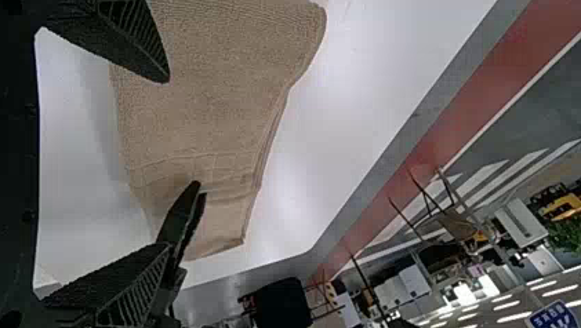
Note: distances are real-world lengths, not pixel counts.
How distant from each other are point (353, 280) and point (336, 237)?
144.64 inches

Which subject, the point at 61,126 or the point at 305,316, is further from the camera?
the point at 305,316

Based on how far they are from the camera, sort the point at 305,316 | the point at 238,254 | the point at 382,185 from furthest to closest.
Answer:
the point at 305,316, the point at 382,185, the point at 238,254

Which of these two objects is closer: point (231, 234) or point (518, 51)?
point (231, 234)

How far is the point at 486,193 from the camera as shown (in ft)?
18.176

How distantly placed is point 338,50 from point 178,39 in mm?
175

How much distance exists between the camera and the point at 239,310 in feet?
17.833

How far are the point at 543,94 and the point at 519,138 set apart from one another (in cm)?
97.9

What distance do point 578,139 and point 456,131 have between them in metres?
3.829

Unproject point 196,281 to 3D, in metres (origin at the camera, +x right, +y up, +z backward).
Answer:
(-0.251, -0.316, -0.797)

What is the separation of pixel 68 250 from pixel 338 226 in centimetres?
356.7

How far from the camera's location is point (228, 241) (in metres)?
0.657

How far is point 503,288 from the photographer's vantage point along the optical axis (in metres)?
7.323

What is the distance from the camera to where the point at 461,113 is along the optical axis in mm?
2518

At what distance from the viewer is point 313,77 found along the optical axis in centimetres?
36.6

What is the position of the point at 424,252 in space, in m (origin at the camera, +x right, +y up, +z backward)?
(3.693, -2.458, -8.218)

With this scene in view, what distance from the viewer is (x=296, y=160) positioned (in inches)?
19.81

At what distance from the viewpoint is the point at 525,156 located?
444.8cm

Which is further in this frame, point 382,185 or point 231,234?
point 382,185

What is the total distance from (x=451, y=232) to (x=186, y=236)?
365.1cm

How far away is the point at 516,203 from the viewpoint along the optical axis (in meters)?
6.503

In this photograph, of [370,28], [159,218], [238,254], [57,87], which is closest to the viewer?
[57,87]

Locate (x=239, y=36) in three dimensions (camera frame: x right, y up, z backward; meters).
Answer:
(-0.049, 0.122, -0.283)
